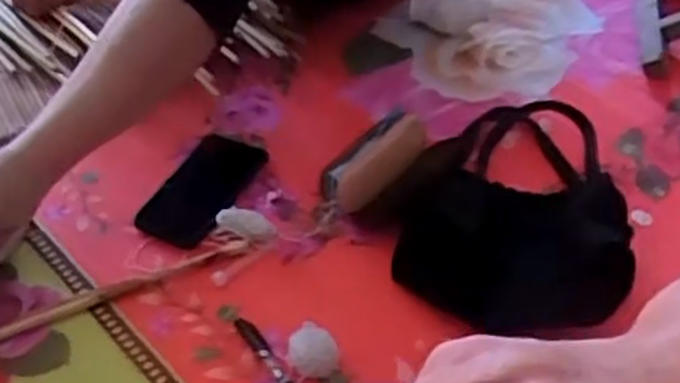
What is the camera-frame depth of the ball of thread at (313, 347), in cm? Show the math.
Edges: (313, 322), (313, 379)
Actual size across the line of sight ≈ 5.1 cm
Apparent size = 379 − 322 = 57 px
Focal length ≈ 920 px
Depth = focal length × actual size ÷ apparent size = 920 × 5.1 ÷ 57 = 82.3 cm
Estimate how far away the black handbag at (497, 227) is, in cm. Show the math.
Edges: (391, 256), (635, 256)
Actual size across the line of sight ≈ 25.0 cm
Apparent size = 635 − 391 = 244 px
Depth = focal length × actual size ÷ apparent size = 920 × 25.0 ÷ 244 = 94.3 cm
